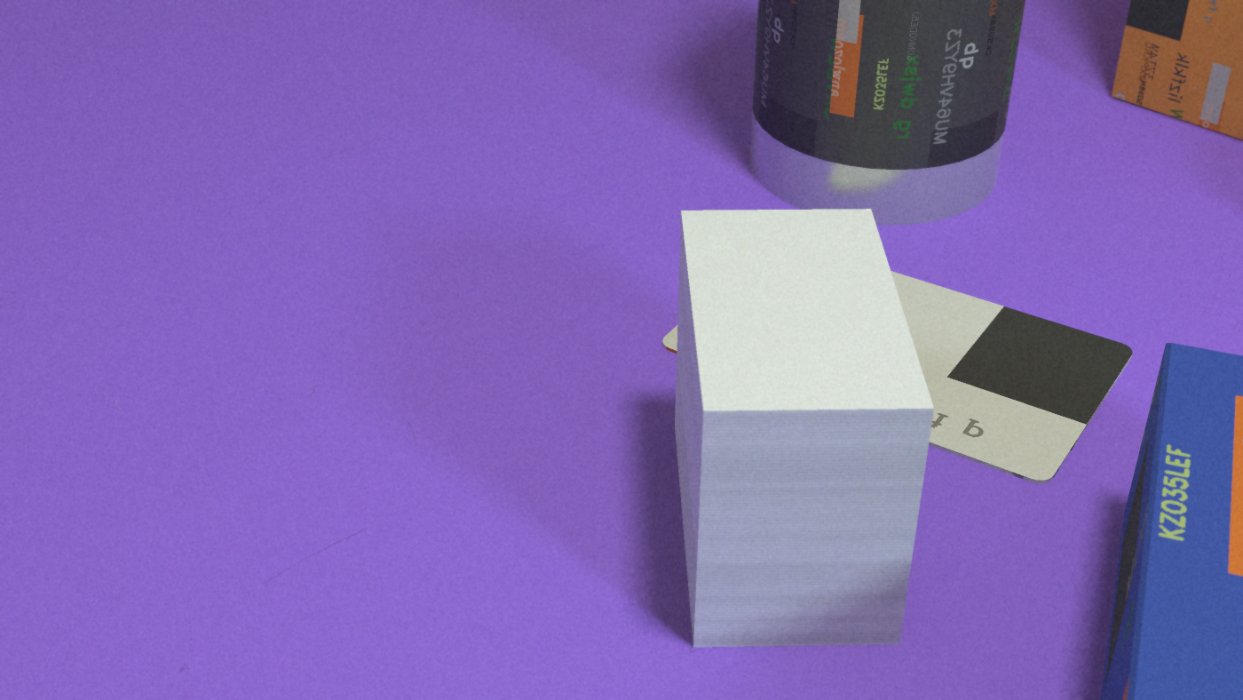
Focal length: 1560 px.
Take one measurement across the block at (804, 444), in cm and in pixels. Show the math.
Real size ≈ 7.6 cm
Endpoints: (801, 209), (807, 645)
Size in pixels = sqrt((807 - 801)^2 + (645 - 209)^2) = 436 px
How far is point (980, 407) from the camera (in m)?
0.312
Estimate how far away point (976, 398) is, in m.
0.314
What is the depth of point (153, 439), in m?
0.304
